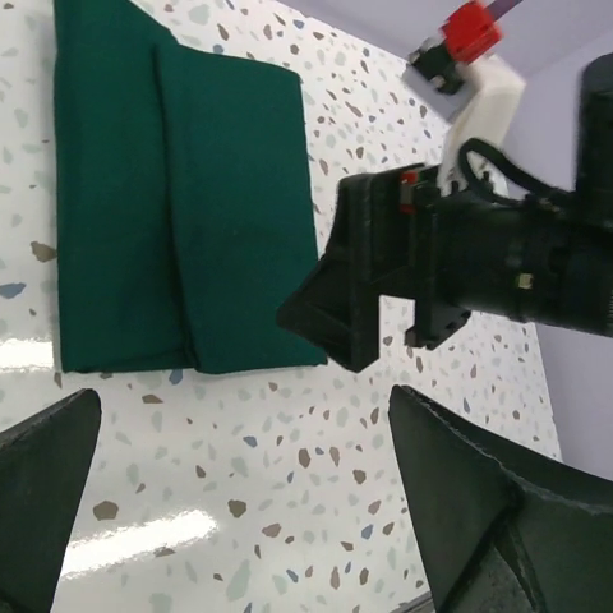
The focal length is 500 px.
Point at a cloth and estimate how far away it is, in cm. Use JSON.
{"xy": [185, 235], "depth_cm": 42.0}
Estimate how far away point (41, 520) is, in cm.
10.6
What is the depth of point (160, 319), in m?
0.403
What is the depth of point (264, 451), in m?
0.463
